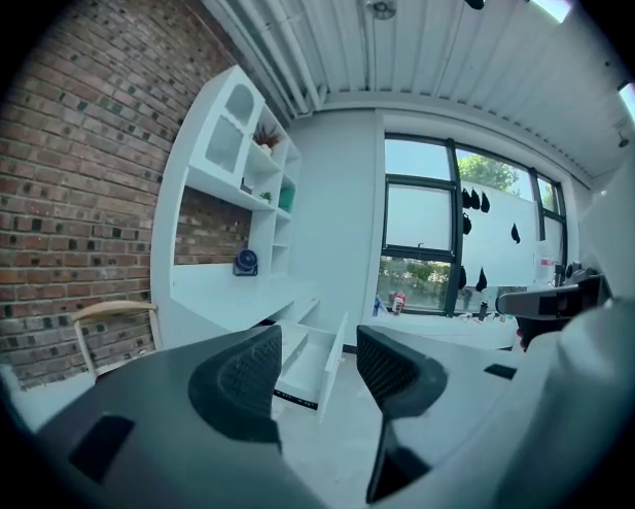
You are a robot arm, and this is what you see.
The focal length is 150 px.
I need to know: is the distant drawer near (297, 349) nearer the camera than pixel (396, 304) is?
=> Yep.
Report the depth value at pixel (286, 237). Give it in m. Reply in plain English.
=> The distance from the camera to pixel (286, 237) comes out to 1.37 m.
Pixel (198, 299) is it farther from camera than pixel (253, 277)?
=> Nope.
Give me the direct distance from the distant drawer near (297, 349) to pixel (286, 237). Give it in m. Reply in plain English.
=> The distance from the distant drawer near (297, 349) to pixel (286, 237) is 1.00 m.
Distance of pixel (382, 286) from camera < 0.7 m?
=> Nope.
Say the depth of pixel (329, 227). Give it in m. Reply in plain English.
=> Pixel (329, 227) is at a depth of 1.42 m.
